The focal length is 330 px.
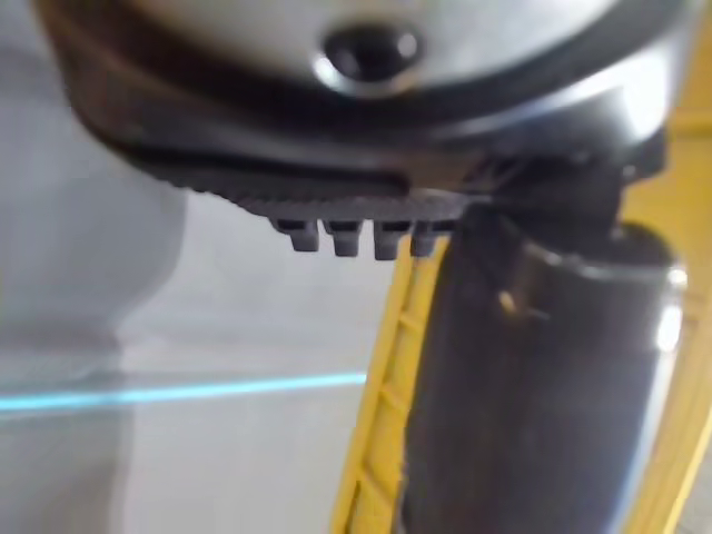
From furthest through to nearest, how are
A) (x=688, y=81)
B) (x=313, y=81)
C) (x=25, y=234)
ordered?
(x=25, y=234), (x=688, y=81), (x=313, y=81)

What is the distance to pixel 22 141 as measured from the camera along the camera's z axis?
0.149 metres

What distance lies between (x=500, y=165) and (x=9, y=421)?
263mm

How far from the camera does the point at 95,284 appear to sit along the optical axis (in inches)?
7.25

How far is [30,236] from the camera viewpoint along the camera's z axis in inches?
6.28

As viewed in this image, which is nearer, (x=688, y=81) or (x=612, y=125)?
(x=612, y=125)

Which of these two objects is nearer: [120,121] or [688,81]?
[120,121]

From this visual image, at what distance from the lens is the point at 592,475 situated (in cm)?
5.0

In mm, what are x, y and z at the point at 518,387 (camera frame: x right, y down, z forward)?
(21, 15, 48)

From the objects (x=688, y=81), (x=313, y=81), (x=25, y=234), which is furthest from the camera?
(x=25, y=234)

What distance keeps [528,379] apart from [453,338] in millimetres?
14

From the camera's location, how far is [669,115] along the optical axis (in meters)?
0.127

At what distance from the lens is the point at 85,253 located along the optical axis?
0.582ft

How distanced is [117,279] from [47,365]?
0.190ft

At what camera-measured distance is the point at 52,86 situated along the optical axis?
14.9 centimetres

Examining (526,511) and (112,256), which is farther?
(112,256)

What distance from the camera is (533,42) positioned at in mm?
45

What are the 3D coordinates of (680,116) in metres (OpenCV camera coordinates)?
(0.120, -0.065, 0.126)

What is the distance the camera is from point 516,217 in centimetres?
5.1

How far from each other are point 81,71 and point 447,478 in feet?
0.291

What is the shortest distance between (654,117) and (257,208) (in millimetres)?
72

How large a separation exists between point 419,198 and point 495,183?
1.3 cm

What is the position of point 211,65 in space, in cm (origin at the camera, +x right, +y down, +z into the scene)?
(-2.3, -3.1, 4.7)
